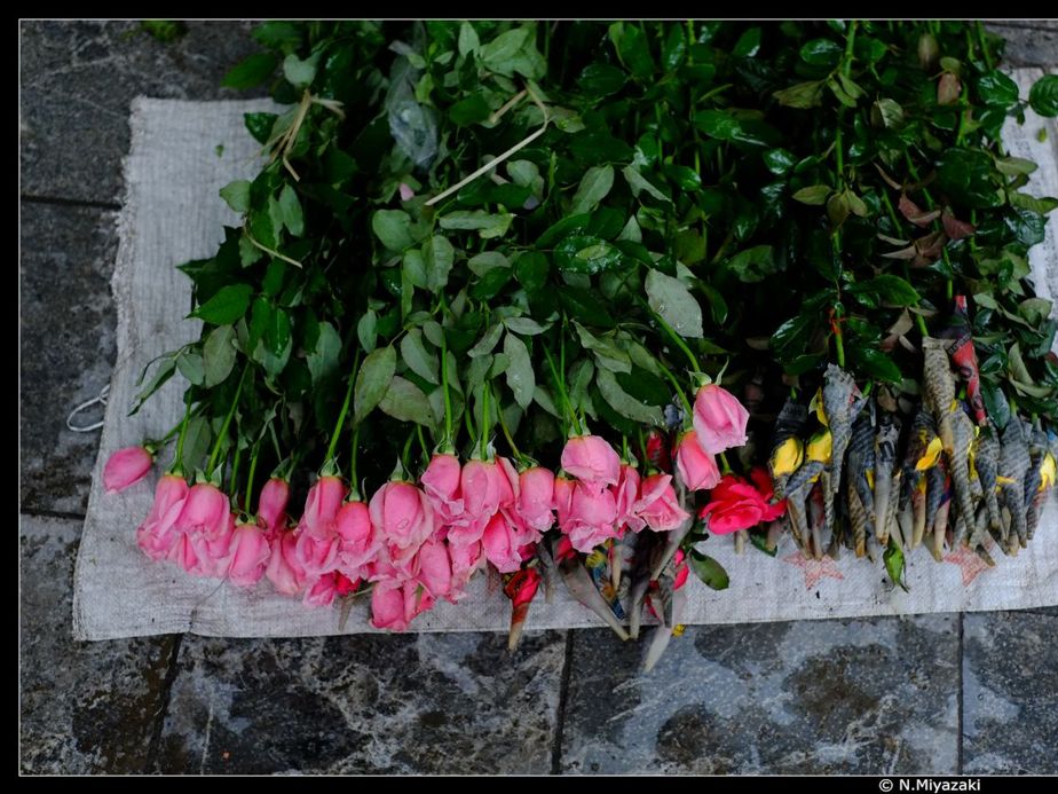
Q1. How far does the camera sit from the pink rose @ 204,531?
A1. 40.7 in

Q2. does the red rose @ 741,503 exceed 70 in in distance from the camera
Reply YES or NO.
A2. NO

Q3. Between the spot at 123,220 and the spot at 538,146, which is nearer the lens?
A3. The spot at 538,146

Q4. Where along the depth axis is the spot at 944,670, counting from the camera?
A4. 47.4 in

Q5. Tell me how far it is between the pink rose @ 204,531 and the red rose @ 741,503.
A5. 14.5 in

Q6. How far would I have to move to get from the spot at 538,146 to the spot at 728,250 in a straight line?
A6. 6.7 in

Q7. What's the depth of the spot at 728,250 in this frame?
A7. 44.9 in

